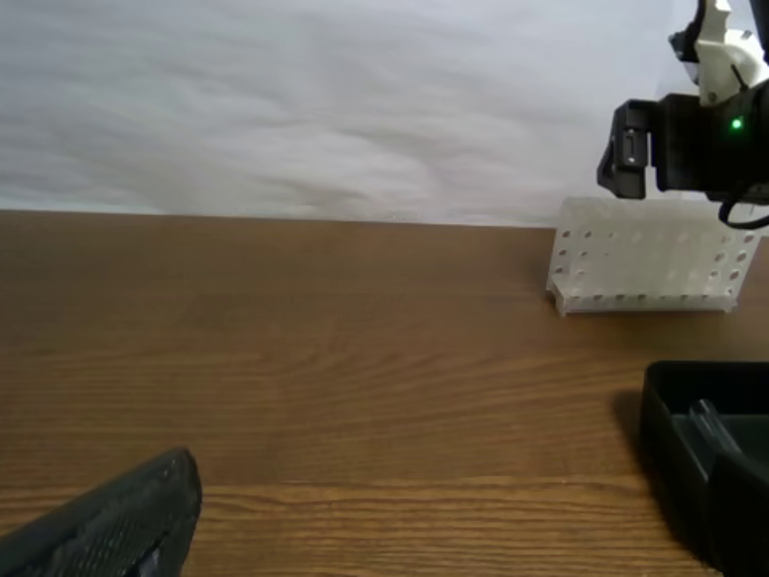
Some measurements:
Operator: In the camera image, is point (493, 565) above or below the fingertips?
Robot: Below.
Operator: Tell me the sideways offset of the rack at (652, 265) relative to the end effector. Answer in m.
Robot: Right 0.172 metres.
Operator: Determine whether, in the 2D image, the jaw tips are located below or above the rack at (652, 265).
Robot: Below.
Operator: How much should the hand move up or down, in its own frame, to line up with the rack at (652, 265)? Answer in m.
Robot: Down 0.112 metres.
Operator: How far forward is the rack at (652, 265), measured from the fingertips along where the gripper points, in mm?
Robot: 362 millimetres.
